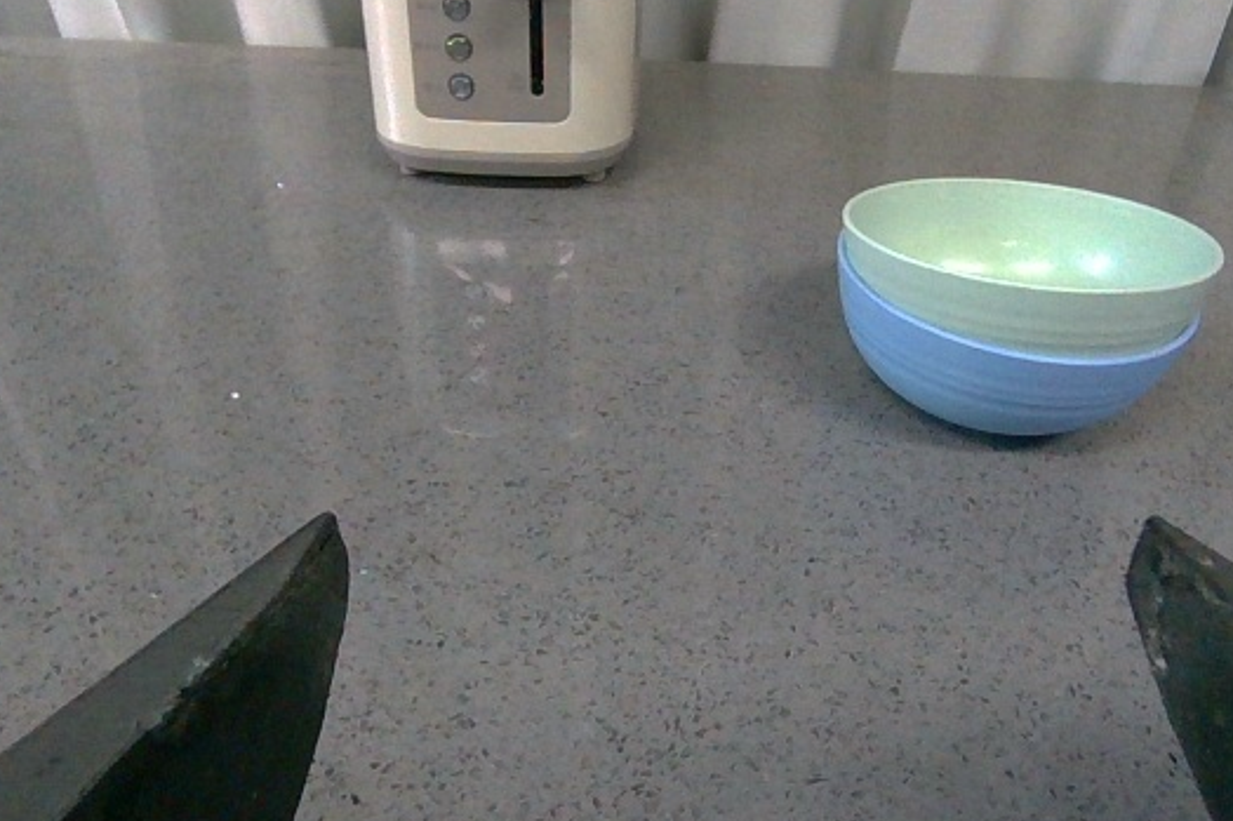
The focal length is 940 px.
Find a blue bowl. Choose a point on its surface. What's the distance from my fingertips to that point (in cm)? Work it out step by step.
Where the fingertips would meet: at (724, 550), depth ~ 10.2 cm
Blue bowl: at (984, 386), depth ~ 32.1 cm
Forward = object depth - fingertip depth = 32.1 - 10.2 = 21.9 cm
Right of the fingertips ~ 10.8 cm
Down from the fingertips ~ -1.0 cm
Total distance = sqrt(forward**2 + right**2 + down**2) = sqrt(21.9**2 + 10.8**2 + (-1.0)**2) = 24.4 cm
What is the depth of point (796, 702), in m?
0.258
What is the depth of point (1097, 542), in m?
0.314
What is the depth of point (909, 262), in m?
0.318
